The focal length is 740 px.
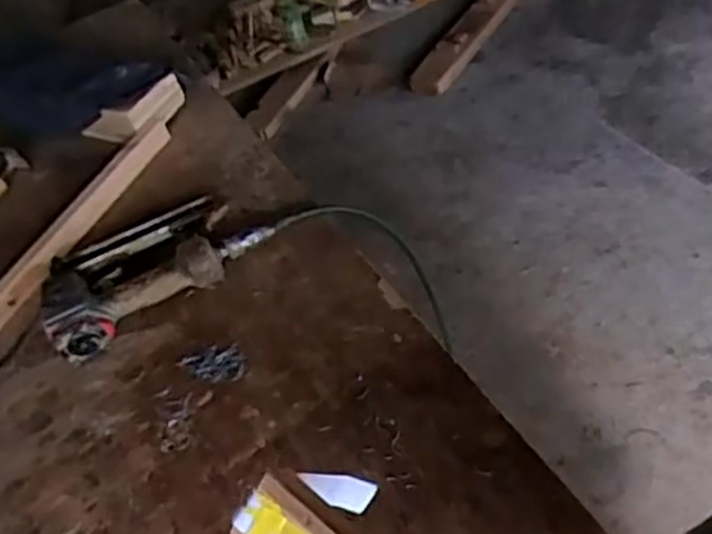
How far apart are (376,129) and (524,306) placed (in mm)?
686

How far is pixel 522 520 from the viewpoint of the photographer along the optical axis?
634 mm

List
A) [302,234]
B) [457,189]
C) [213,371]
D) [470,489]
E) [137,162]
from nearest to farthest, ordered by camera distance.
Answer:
[470,489] < [213,371] < [302,234] < [137,162] < [457,189]

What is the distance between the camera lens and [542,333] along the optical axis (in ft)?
5.34

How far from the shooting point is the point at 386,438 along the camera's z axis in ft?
2.42

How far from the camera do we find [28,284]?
98.0cm

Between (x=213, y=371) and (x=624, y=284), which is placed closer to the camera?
(x=213, y=371)

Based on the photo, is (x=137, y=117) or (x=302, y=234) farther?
(x=137, y=117)

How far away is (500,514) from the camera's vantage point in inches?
25.41

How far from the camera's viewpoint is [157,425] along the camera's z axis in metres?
0.82

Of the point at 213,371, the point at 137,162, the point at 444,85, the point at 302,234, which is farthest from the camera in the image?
the point at 444,85

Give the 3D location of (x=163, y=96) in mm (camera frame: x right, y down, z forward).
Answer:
(-250, -226, 1109)

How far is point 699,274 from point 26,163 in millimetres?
1321

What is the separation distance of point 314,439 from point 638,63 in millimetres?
1670

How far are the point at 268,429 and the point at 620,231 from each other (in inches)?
48.59

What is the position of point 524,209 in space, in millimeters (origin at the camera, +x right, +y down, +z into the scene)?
(427, -142, 1834)

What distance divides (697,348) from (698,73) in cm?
86.8

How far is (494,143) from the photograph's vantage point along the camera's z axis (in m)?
2.02

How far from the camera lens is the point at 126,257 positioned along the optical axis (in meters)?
0.95

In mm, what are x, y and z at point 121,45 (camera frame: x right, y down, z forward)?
(-359, -347, 1324)

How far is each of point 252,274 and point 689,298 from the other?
1.09 metres

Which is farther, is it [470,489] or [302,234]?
[302,234]

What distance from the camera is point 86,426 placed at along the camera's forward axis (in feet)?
2.76
